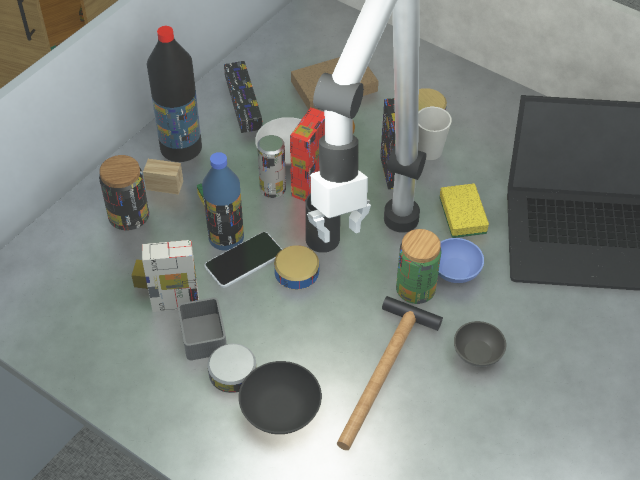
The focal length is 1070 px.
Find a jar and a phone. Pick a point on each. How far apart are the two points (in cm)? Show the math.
Jar: at (124, 192), depth ≈ 201.2 cm
Phone: at (243, 259), depth ≈ 204.8 cm
Gap in the image plane ≈ 25.5 cm
Depth gap = 204.8 - 201.2 = 3.6 cm
Distance = √(gap in the image plane² + depth gap²) = √(25.5² + 3.6²) = 25.8 cm
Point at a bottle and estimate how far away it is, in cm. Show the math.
Pixel: (223, 204)
Opposite edges: (204, 203), (240, 199)
Span in pixels = √((240 - 204)² + (203 - 199)²) = 36 px
Physical span ≈ 6.8 cm
Distance = focal length · physical span / span in pixels = 1070 · 6.8 / 36 = 202.1 cm
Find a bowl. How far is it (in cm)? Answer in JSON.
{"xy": [460, 260], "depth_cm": 205.5}
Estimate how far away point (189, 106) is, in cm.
211.7
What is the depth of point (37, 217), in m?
2.177
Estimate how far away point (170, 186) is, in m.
2.148
